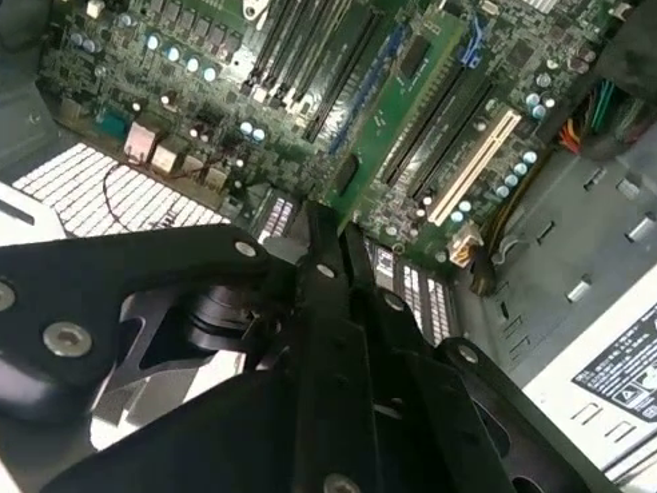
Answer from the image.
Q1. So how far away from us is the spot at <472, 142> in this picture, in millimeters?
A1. Roughly 350 mm

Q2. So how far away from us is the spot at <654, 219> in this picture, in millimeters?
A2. Roughly 235 mm

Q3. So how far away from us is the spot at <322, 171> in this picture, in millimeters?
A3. Roughly 371 mm

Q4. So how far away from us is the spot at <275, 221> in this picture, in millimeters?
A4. Roughly 338 mm

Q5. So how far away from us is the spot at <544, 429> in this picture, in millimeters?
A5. Roughly 107 mm

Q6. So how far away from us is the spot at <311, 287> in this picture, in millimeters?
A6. Roughly 113 mm

